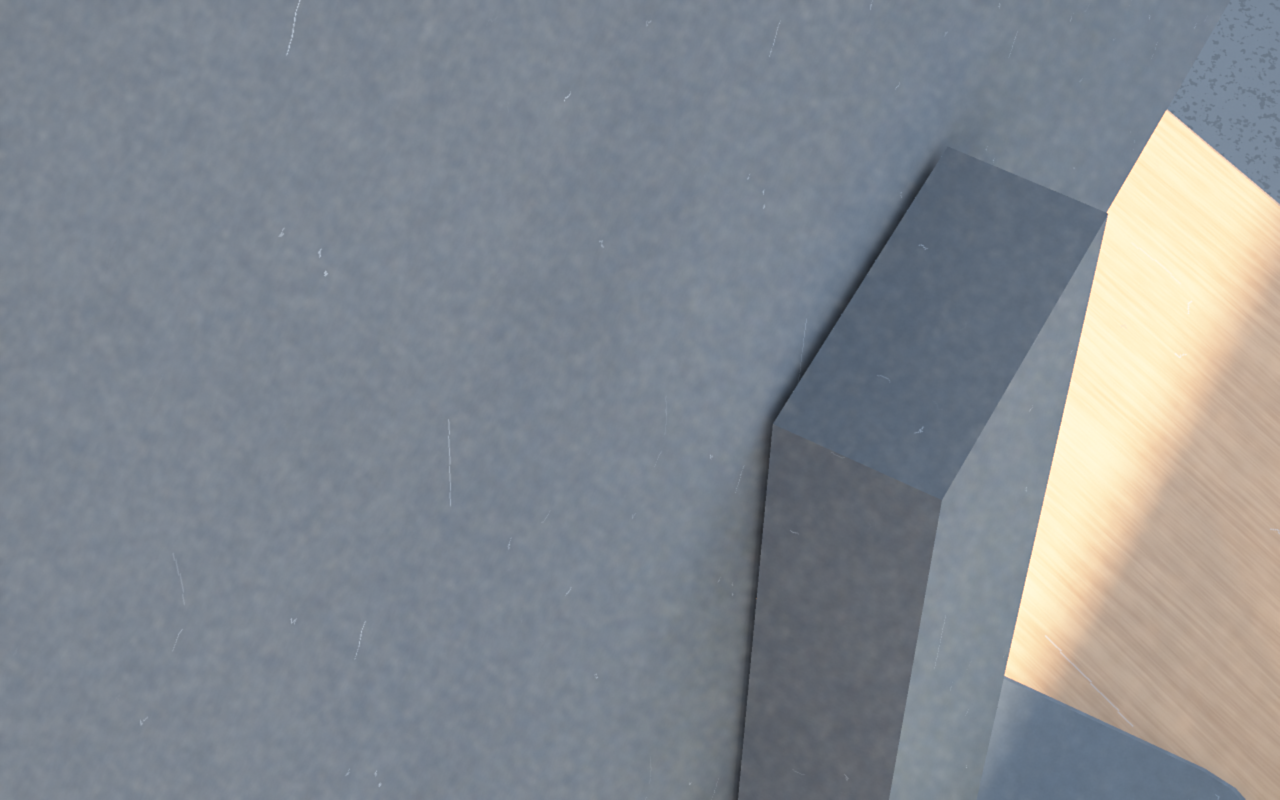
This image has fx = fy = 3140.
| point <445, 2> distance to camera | 0.257 m. |
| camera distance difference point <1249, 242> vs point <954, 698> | 0.292 m. |
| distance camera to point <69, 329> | 0.219 m. |
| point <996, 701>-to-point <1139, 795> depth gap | 0.140 m. |
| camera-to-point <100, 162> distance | 0.212 m. |
